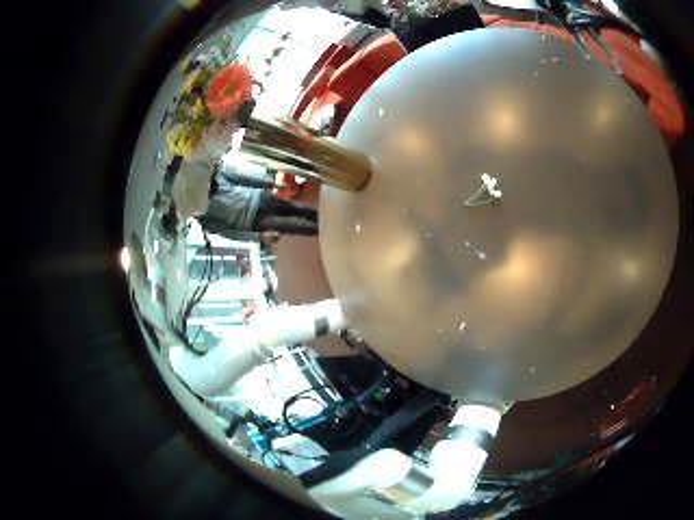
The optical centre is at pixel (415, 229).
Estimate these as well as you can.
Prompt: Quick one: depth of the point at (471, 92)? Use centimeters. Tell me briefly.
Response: Approximately 24.4 centimetres.

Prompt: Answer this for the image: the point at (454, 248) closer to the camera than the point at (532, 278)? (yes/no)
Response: no

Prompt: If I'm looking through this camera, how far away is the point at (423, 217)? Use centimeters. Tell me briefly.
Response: 28.1 centimetres.

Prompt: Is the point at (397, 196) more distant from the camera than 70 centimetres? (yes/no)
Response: no

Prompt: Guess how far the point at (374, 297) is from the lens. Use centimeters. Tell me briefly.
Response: Maybe 33.2 centimetres.

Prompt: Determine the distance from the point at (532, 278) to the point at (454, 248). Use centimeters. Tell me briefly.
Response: About 12.1 centimetres, straight-line.

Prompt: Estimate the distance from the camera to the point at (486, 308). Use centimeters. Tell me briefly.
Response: That's 21.2 centimetres.

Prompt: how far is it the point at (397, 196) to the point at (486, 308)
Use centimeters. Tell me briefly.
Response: approx 25.2 centimetres

